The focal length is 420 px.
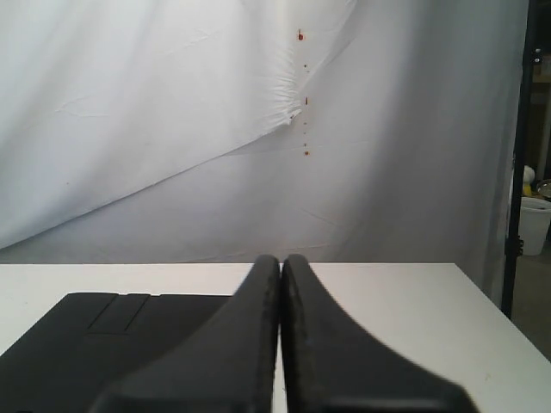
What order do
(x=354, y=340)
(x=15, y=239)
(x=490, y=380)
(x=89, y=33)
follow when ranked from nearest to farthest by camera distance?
(x=354, y=340)
(x=490, y=380)
(x=89, y=33)
(x=15, y=239)

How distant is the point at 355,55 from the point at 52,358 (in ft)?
2.45

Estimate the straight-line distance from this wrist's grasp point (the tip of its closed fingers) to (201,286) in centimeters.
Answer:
54.7

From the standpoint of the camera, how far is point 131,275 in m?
0.68

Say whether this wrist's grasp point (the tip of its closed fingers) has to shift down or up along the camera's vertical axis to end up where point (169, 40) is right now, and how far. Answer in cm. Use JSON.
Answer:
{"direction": "up", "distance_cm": 32.6}

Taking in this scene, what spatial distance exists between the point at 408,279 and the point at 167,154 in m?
0.55

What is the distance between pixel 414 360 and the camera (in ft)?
1.59

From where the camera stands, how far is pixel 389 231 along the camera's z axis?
99.7 cm

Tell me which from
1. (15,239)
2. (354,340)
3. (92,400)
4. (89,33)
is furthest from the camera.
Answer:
(15,239)

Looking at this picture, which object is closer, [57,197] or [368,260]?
[57,197]

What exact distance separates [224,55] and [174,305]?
1.773 ft

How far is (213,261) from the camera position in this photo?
101.2cm

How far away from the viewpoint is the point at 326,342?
0.235 ft

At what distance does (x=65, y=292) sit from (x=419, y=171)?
736 millimetres

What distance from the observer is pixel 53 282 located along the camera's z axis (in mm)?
653

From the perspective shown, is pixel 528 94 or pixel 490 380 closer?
pixel 490 380

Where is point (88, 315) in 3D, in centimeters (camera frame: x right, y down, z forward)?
(-20.3, 13.8, 46.6)

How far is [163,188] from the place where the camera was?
3.109 ft

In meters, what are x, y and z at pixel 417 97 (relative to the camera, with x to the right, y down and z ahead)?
(0.304, -0.194, 0.907)

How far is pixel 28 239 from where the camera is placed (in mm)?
977

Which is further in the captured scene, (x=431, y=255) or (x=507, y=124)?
(x=431, y=255)

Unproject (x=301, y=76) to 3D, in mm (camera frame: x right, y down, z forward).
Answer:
(56, -236, 887)

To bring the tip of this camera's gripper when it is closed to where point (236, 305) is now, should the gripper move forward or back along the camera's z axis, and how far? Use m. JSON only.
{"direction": "back", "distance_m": 0.033}

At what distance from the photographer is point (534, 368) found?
1.561 ft

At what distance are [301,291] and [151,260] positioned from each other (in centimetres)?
97.4

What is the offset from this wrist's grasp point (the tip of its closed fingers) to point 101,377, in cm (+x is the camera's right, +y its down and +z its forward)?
(-15.2, 12.9, 25.1)

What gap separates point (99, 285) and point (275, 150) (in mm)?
452
